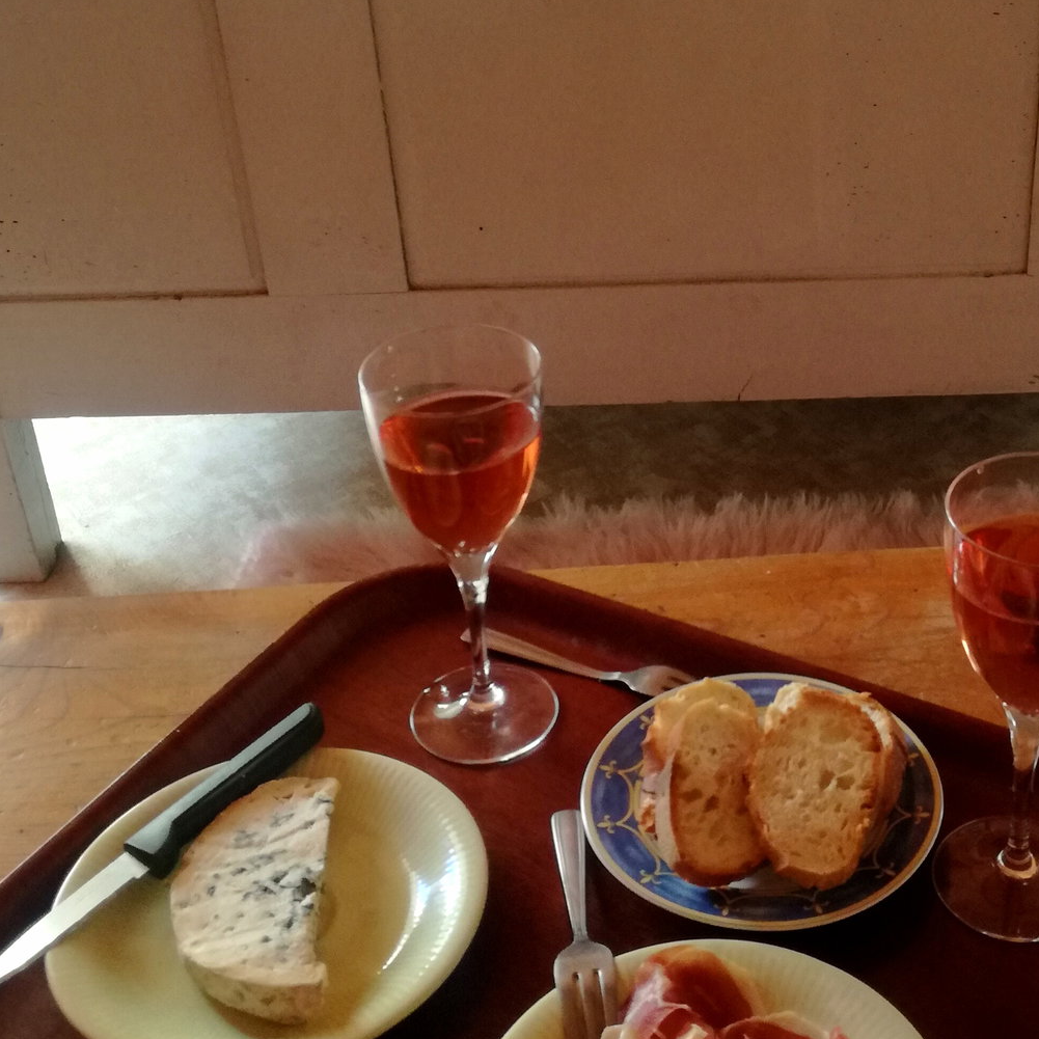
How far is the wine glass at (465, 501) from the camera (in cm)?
78.6
